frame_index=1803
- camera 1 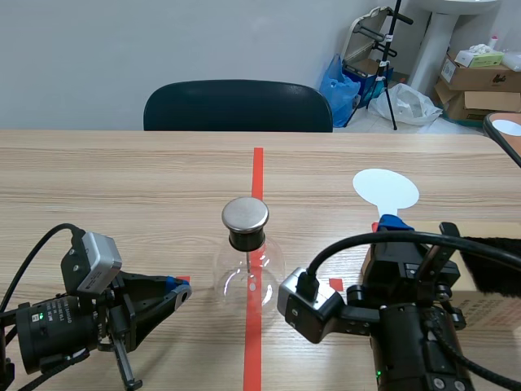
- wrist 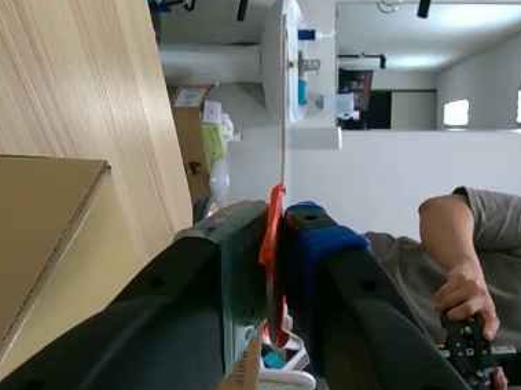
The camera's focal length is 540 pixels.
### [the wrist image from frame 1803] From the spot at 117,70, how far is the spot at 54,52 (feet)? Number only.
0.3

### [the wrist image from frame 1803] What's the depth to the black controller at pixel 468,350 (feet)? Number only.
2.0

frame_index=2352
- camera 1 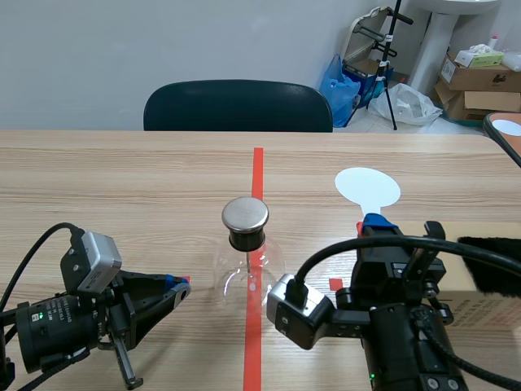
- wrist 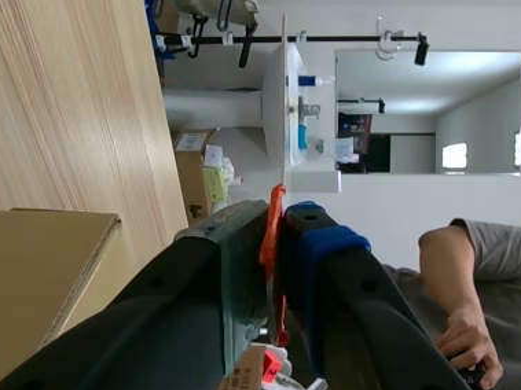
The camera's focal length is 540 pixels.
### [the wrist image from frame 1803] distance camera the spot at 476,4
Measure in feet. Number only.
7.6

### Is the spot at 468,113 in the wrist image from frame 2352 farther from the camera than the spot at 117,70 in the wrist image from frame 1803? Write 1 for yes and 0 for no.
1

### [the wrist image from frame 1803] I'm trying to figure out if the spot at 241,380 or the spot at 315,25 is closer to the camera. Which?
spot at 241,380

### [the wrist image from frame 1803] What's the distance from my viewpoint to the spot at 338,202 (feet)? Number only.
8.4

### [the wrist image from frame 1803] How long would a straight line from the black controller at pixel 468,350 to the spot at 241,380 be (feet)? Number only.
0.9

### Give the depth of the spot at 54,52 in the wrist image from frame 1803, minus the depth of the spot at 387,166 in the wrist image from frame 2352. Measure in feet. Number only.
-7.5

